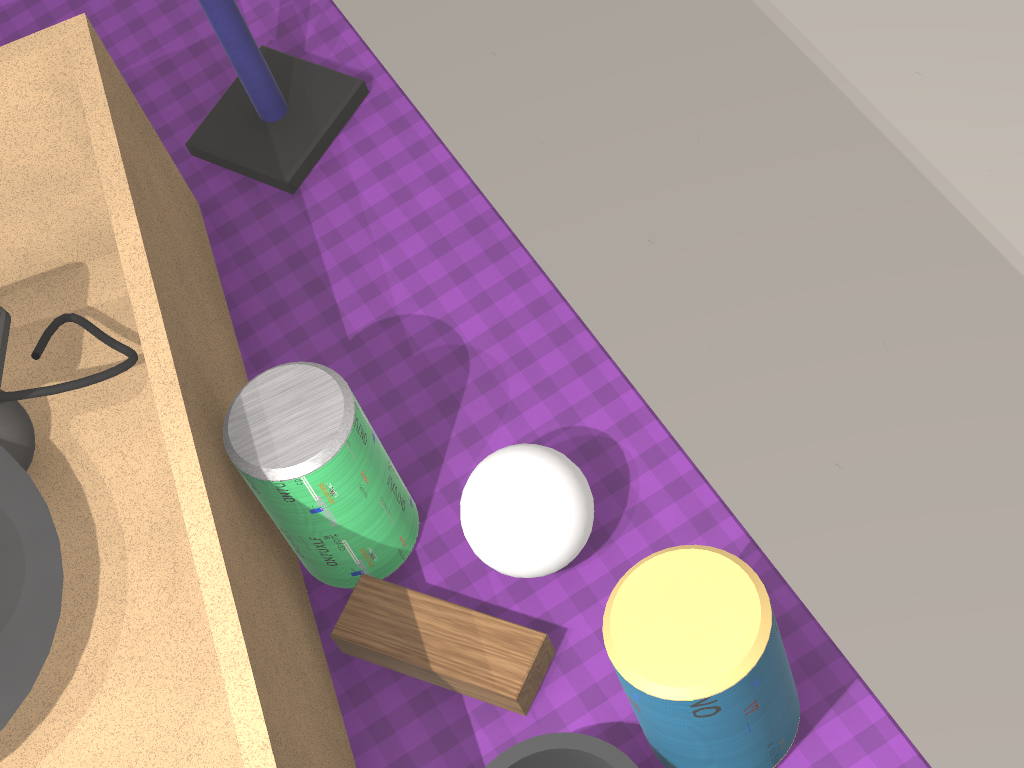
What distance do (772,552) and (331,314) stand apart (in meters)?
0.714

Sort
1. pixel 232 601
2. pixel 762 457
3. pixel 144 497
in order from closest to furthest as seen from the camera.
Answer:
pixel 232 601, pixel 144 497, pixel 762 457

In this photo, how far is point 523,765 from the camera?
0.954 meters

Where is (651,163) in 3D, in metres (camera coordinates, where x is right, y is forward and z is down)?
(0.136, 2.035, -0.215)

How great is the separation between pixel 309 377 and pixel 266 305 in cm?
19.7

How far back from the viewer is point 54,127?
44.87 inches

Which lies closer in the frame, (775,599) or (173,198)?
(775,599)

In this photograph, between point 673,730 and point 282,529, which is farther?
point 282,529

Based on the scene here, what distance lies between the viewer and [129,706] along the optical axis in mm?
1064

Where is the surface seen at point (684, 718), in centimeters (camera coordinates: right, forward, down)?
(7.4, 89.8, 14.4)

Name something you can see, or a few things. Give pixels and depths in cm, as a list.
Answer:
- ball [527,510]: 100.1 cm

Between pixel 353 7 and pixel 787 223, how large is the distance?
575 millimetres

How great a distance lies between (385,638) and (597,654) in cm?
10.5

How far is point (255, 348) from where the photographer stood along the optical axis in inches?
46.12

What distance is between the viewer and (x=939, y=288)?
1881 mm

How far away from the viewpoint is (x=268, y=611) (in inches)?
37.47

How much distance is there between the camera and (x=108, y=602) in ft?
3.610

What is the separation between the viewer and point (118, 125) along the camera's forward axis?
1066mm
